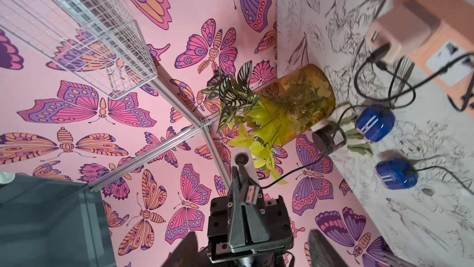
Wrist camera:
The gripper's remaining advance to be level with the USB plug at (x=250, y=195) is 3.1 inches.
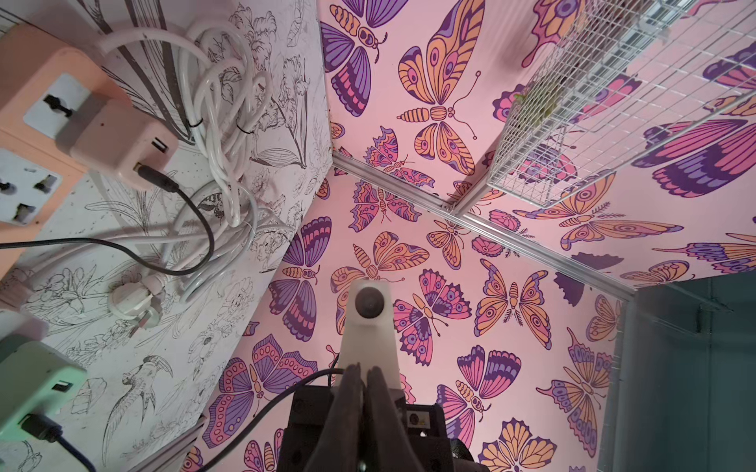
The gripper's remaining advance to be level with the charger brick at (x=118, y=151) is 3.7 inches.
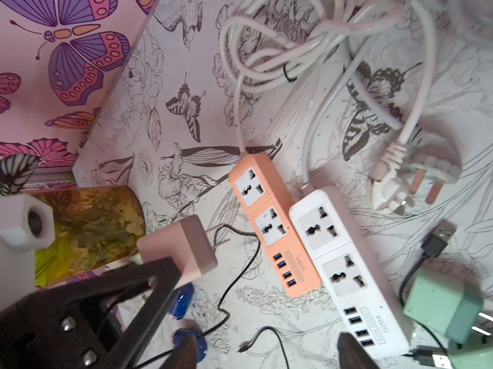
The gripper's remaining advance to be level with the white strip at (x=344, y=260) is 5.0 inches.
